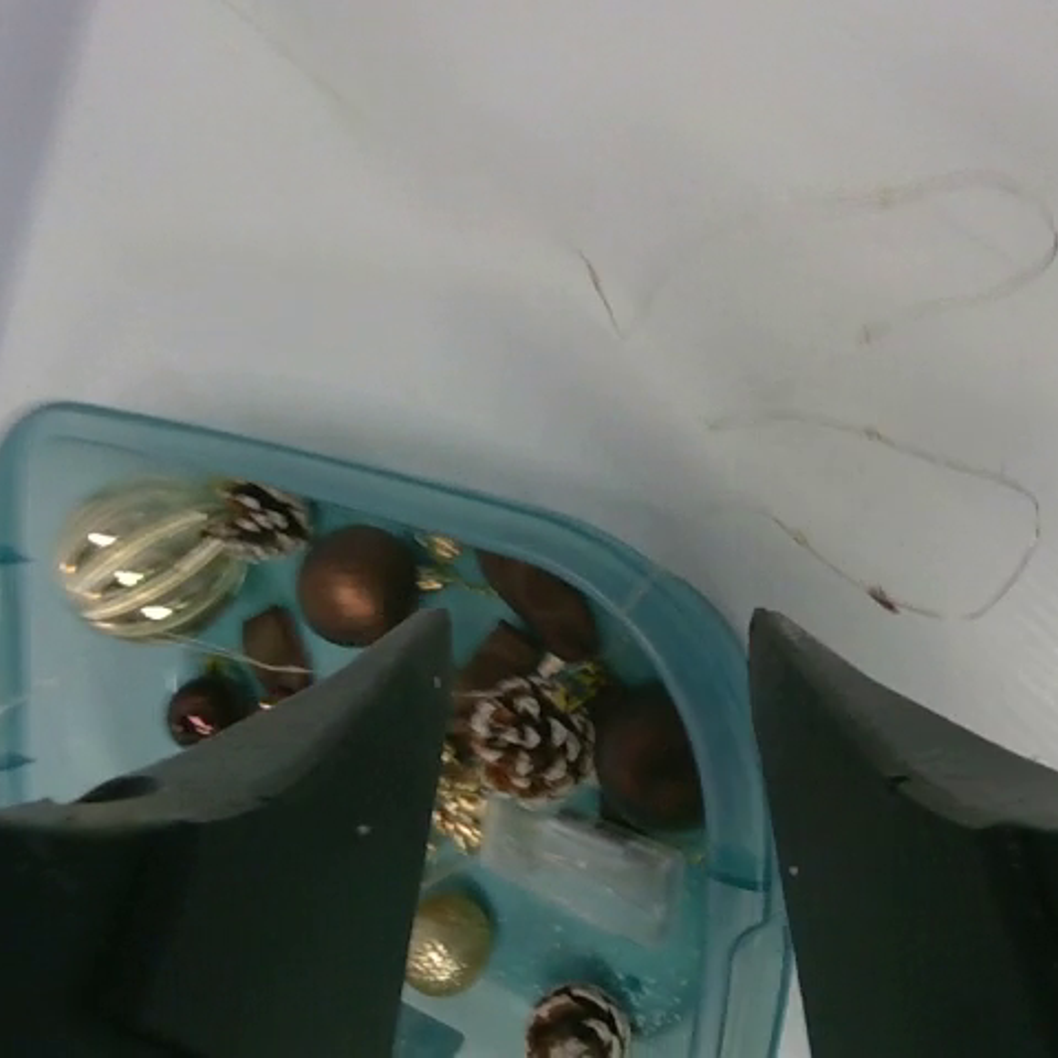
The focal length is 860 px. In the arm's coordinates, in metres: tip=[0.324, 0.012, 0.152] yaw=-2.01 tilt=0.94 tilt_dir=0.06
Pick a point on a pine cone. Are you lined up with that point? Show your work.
Pine cone: at (578, 1023)
Spot straight below the gripper: (845, 540)
Error right in the image ≈ -0.081 m
Error up in the image ≈ -0.176 m
Image right, in the arm's axes = (cos(yaw), sin(yaw)) = (cos(-2.01), sin(-2.01)) = (-0.425, -0.905)
Image up, in the arm's axes = (-sin(yaw), cos(yaw)) = (0.905, -0.425)
Move = error right · image right + error up · image up = -0.081 · (-0.425, -0.905) + (-0.176) · (0.905, -0.425) = (-0.125, 0.148) m
Goal = tip + move = (0.324, 0.012) + (-0.125, 0.148) = (0.199, 0.160) m
Distance to move = √((-0.125)² + 0.148²) = 0.194 m
Lined up (within 0.02 m)? 0.194 ≥ 0.02, so no
